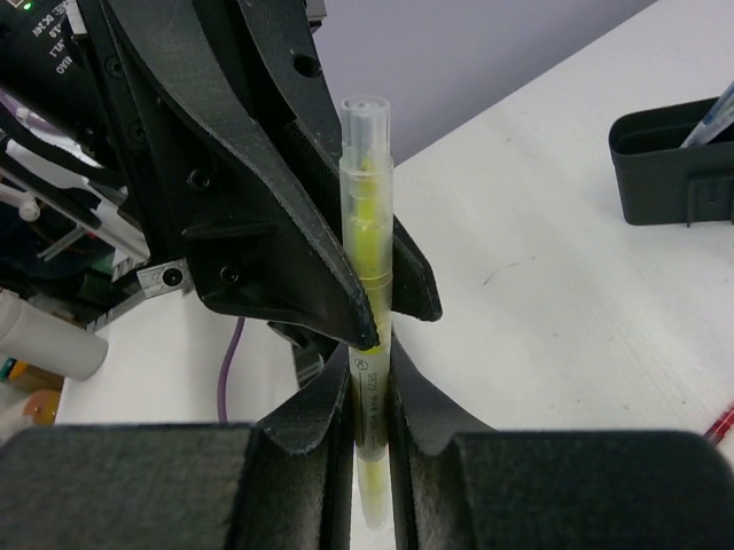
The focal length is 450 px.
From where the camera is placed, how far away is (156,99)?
123 millimetres

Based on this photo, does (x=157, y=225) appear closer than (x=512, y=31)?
Yes

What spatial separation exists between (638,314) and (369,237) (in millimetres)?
390

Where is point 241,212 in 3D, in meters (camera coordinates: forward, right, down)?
(0.124, -0.037, -0.019)

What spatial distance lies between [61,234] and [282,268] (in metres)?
1.486

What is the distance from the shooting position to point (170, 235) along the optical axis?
0.144m

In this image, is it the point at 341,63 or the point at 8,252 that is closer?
the point at 341,63

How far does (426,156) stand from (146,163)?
55.0 cm

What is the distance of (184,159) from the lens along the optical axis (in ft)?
0.421

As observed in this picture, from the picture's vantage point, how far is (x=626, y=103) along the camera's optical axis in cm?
52.1

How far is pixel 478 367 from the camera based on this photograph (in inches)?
17.44

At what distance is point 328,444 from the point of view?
0.237ft

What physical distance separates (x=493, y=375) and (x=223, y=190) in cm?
35.8

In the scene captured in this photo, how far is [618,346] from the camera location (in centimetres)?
39.0

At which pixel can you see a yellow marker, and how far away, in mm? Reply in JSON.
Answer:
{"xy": [367, 229], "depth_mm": 83}

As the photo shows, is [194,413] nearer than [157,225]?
No

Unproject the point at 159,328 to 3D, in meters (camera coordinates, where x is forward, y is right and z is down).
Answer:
(0.742, -0.357, 0.077)

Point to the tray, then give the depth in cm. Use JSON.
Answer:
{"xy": [665, 174], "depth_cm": 37.2}

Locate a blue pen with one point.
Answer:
[711, 115]

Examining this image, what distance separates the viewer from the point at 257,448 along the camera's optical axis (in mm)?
38
